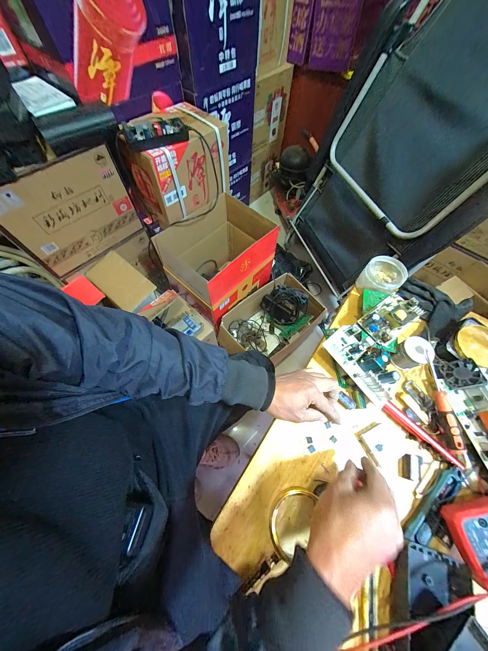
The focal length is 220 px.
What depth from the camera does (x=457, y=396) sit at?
395 millimetres

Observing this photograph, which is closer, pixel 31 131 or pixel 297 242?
pixel 31 131

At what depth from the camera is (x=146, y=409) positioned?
0.485 metres

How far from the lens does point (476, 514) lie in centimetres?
29.6

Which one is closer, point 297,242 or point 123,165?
point 123,165

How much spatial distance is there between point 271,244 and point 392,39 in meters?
0.622

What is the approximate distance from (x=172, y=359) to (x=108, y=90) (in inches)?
32.46

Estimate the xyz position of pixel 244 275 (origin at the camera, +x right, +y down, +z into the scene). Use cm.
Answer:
(0.2, -19.3, 84.5)

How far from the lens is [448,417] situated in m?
0.366

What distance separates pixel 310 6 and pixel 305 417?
1477 mm

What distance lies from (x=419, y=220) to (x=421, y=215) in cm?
1.4

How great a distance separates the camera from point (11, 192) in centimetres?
56.2

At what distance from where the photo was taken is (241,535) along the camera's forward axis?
1.066 ft

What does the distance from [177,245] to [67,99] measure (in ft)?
1.455

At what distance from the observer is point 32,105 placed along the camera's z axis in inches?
22.35

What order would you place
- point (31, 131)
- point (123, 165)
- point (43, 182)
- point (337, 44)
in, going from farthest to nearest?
point (337, 44) > point (123, 165) > point (43, 182) > point (31, 131)

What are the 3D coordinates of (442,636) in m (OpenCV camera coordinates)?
(0.227, 0.356, 0.250)

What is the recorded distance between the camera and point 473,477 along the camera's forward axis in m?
0.347

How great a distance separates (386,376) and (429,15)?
957 mm

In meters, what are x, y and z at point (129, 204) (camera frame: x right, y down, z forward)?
(-0.424, -0.446, 0.807)

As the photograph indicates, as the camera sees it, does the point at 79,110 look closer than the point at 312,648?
No

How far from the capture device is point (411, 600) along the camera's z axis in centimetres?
28.2

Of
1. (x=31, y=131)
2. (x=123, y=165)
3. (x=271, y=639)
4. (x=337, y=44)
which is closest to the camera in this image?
(x=271, y=639)
